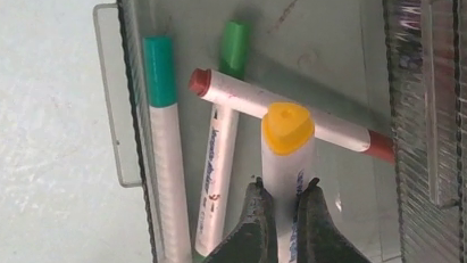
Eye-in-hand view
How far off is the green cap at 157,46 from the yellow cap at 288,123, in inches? 4.7
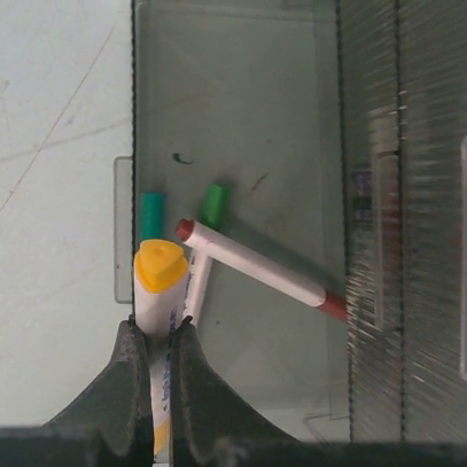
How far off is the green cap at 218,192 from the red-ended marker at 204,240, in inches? 1.2
